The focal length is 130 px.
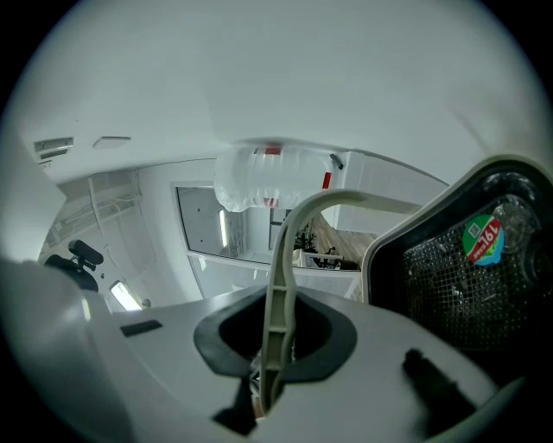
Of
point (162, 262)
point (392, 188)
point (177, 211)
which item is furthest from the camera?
point (162, 262)

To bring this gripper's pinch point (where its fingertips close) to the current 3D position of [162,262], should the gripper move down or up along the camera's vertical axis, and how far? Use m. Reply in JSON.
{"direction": "down", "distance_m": 0.675}

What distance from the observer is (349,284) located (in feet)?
5.049

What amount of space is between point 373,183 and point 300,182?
257 mm

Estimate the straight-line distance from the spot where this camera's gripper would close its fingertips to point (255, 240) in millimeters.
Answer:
5214

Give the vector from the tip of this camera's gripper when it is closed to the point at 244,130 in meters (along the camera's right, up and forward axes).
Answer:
(-0.086, 0.289, 0.186)

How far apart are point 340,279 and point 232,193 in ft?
5.459

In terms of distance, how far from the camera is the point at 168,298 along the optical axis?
226.5cm

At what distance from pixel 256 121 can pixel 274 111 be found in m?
0.070

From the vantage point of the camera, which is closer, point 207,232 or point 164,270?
point 164,270

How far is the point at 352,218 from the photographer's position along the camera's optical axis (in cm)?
43.7

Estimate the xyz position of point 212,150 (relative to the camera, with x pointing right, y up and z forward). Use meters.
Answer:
(-0.368, 0.383, 0.614)

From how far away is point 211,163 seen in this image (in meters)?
1.046

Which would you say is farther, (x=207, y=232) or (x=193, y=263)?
(x=207, y=232)

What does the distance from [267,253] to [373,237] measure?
14.714ft

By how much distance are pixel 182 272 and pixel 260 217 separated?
3.324m

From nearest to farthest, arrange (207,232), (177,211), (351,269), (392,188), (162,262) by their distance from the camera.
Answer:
(392,188) → (177,211) → (351,269) → (162,262) → (207,232)

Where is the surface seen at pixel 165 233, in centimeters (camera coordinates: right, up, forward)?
(-165.9, -17.1, 153.8)

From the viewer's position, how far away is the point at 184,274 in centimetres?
181.0

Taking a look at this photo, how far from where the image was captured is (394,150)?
0.263 meters

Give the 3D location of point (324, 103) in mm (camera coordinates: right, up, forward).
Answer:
(61, 163, 139)

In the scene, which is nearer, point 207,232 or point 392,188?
point 392,188

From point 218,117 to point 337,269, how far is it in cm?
175.9

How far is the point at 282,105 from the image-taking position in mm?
162

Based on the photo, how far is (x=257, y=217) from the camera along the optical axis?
4857mm

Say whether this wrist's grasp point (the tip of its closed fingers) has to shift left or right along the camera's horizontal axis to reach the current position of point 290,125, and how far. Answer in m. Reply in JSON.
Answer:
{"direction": "right", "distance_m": 0.031}

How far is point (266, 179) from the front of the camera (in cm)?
44.2
